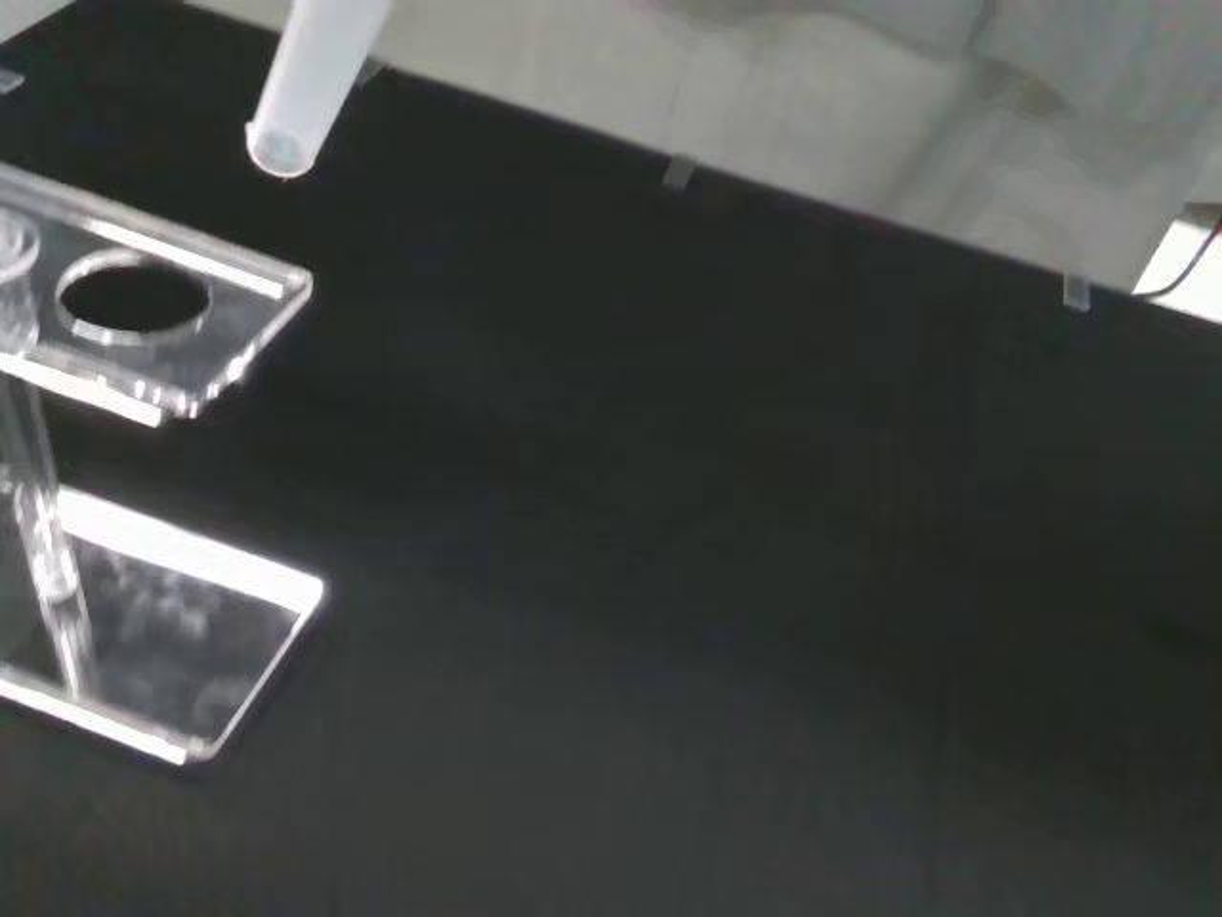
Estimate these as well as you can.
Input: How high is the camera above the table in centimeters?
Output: 43.6
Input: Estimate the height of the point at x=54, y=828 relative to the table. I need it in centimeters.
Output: 0.0
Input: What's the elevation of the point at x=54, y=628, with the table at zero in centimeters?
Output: 1.6
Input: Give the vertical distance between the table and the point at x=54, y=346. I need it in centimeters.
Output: 18.2
